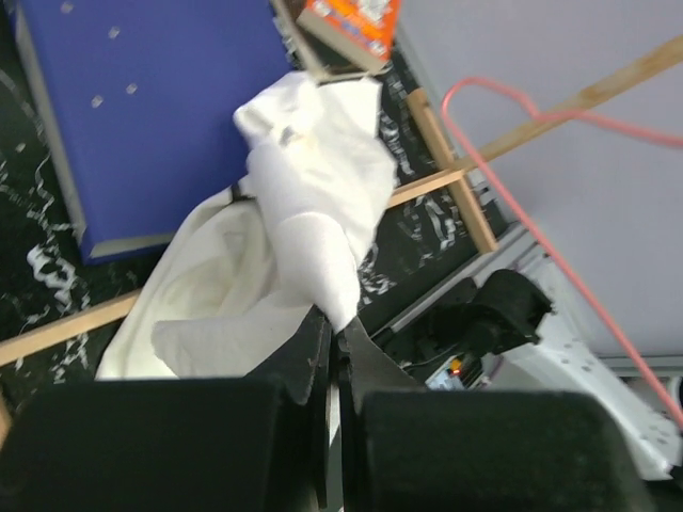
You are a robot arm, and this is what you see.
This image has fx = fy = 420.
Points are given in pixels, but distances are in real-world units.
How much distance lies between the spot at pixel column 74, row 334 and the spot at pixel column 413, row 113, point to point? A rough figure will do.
0.53 meters
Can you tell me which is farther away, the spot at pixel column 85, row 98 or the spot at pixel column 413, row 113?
the spot at pixel column 413, row 113
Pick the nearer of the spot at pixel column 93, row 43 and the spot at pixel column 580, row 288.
the spot at pixel column 93, row 43
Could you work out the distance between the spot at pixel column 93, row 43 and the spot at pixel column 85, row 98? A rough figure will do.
0.06 meters
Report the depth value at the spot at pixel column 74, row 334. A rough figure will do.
0.32 meters
